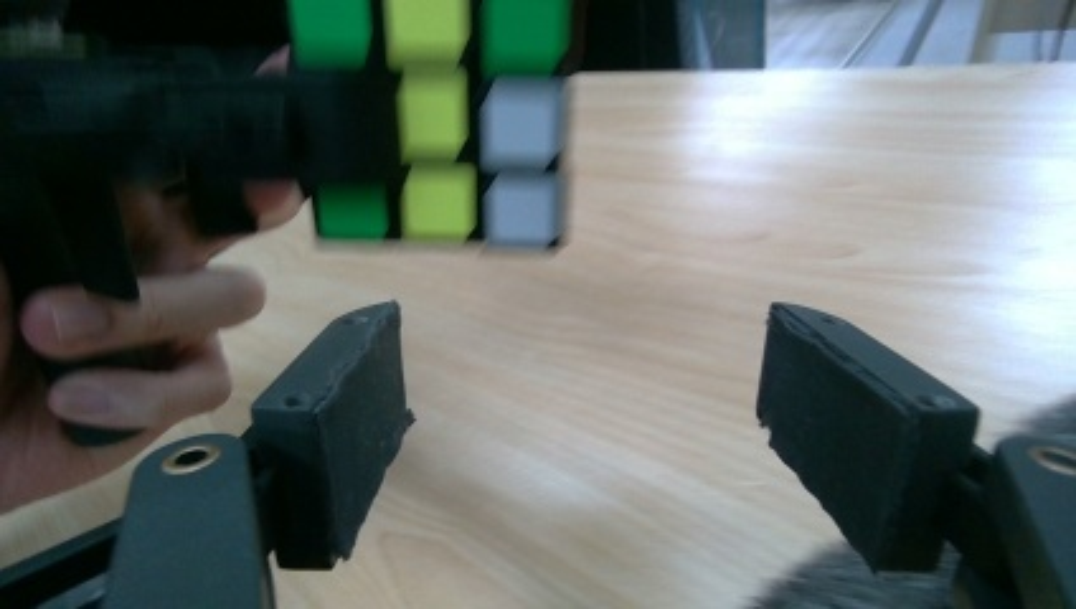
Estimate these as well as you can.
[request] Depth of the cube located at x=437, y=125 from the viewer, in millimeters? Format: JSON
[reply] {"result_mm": 116}
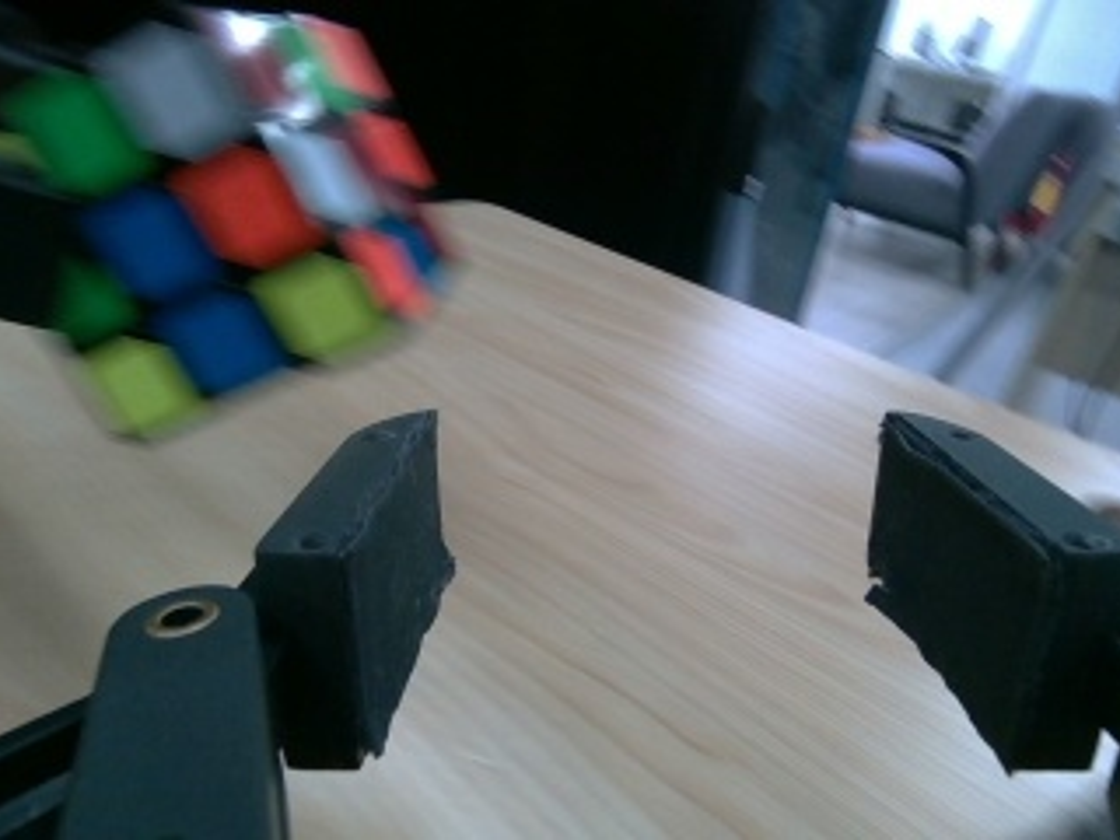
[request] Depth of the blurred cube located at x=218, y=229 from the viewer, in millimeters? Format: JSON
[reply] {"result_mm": 121}
